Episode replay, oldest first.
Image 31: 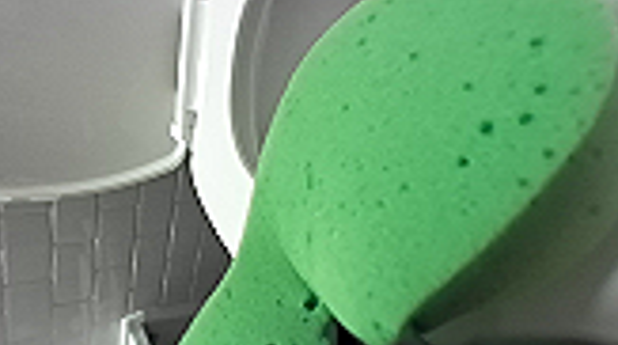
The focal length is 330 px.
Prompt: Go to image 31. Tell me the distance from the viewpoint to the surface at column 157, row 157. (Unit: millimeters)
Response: 395 mm

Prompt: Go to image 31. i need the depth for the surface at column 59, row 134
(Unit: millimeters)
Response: 375 mm

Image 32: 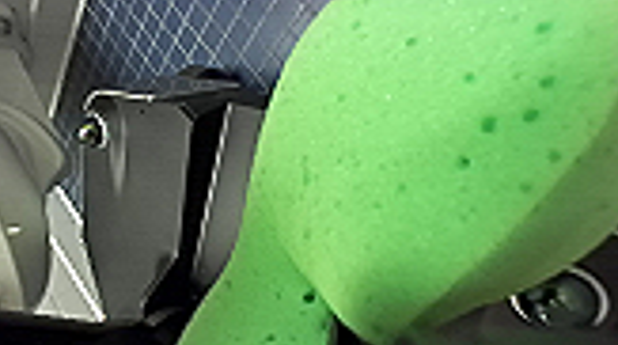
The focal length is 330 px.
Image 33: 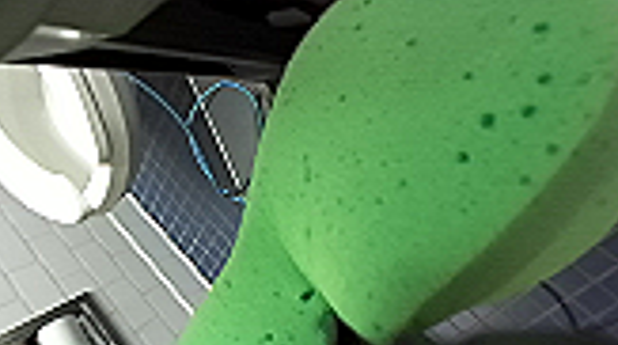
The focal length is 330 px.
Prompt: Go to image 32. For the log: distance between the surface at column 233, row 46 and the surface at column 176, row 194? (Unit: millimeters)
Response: 372 mm

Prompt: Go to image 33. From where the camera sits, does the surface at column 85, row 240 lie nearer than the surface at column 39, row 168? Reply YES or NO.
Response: NO

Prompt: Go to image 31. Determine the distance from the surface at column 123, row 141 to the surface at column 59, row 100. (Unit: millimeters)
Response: 87 mm

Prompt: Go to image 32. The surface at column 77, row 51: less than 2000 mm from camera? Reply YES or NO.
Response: YES

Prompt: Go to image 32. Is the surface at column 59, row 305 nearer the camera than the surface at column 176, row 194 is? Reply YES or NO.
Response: NO

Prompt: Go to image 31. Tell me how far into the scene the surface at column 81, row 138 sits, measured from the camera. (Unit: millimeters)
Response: 380 mm

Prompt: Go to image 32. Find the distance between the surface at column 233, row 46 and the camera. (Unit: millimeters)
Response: 658 mm

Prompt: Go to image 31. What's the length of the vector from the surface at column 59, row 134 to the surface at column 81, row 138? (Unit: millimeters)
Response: 24 mm

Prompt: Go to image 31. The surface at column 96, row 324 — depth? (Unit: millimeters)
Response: 775 mm

